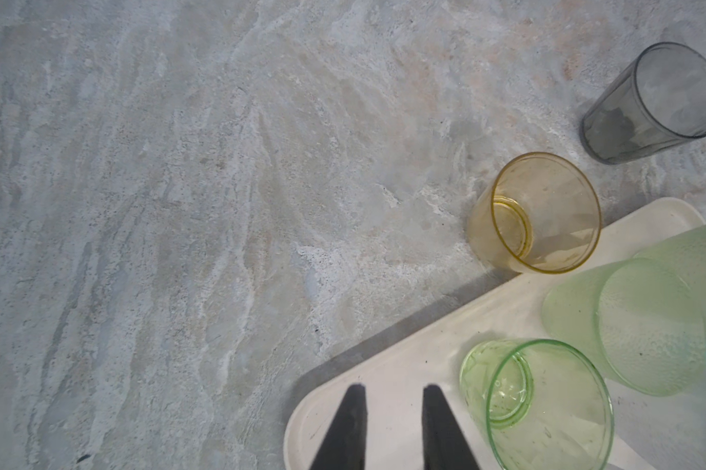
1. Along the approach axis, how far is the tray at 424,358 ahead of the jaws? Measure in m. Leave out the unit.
0.123
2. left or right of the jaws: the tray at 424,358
right
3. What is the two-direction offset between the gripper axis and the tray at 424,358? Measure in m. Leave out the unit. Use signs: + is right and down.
(0.022, 0.126)
